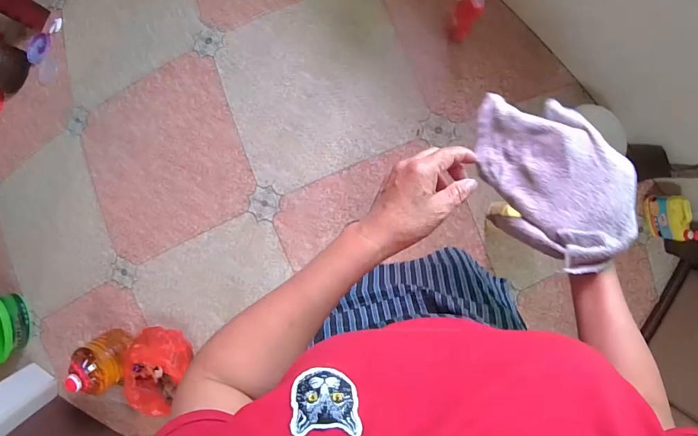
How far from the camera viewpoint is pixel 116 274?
1.378 metres

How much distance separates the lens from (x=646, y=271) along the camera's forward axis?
1.281 m

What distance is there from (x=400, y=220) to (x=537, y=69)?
114.2 centimetres

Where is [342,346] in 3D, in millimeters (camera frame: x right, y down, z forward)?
(-6, 83, 272)

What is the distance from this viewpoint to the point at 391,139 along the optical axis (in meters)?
1.298

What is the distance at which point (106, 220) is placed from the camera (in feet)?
4.413

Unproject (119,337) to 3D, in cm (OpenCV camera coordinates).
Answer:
(-82.3, 40.1, 131.0)

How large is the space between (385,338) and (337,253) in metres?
0.114

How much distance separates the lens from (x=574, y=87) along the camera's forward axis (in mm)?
1267

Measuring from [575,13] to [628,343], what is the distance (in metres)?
1.020

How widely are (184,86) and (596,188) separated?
4.166 ft

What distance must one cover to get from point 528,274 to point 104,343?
1.419m

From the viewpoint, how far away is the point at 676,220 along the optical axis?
42.80 inches

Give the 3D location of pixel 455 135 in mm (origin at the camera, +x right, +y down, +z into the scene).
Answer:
(324, -258, 1285)

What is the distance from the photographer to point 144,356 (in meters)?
1.183

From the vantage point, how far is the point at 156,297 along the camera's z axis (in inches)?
53.43

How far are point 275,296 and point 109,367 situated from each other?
3.711 ft

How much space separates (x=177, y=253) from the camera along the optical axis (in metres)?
1.335
